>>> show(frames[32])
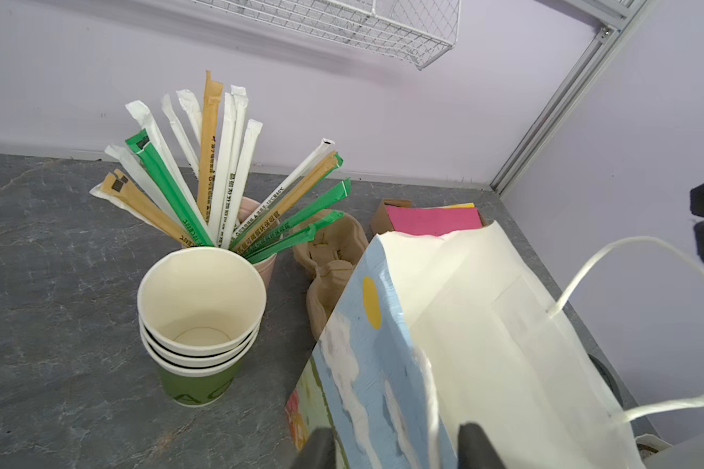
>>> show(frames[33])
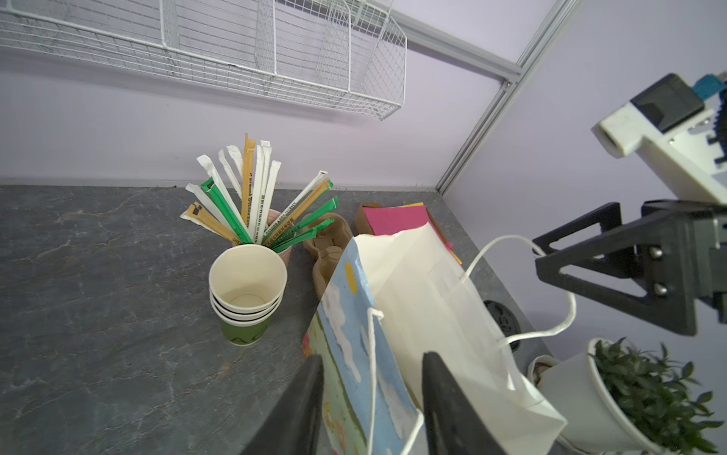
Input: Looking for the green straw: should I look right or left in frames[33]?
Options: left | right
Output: left
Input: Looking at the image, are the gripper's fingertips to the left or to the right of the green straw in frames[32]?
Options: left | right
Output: right
